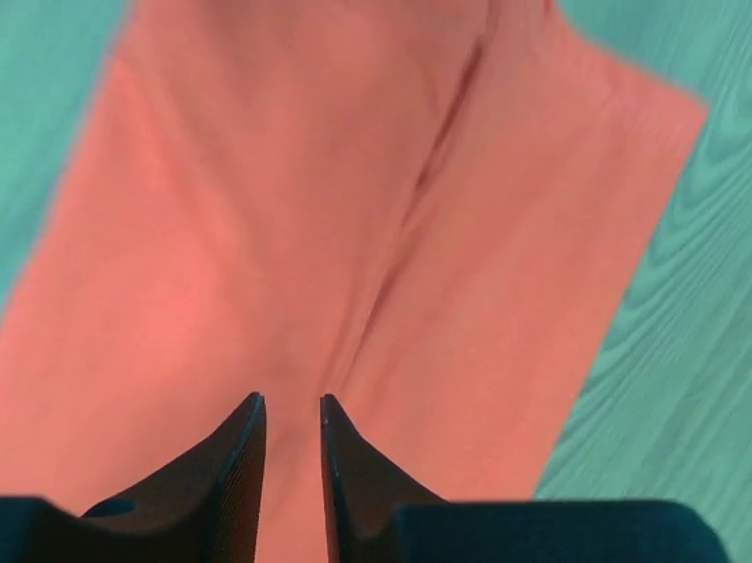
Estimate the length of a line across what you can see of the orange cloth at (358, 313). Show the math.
Real size ≈ 21.0 cm
Edges: (65, 178), (568, 410)
Size in pixels = √((568 - 65)² + (410 - 178)²) = 554 px
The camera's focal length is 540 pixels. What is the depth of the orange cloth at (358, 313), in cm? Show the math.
Distance = focal length × real size / size in pixels = 540 × 21.0 / 554 = 20.5 cm
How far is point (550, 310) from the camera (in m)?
0.214
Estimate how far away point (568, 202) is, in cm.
21.1
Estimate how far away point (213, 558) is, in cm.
6.8
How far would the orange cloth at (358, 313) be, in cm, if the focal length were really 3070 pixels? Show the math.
Distance = focal length × real size / size in pixels = 3070 × 21.0 / 554 = 116.4 cm
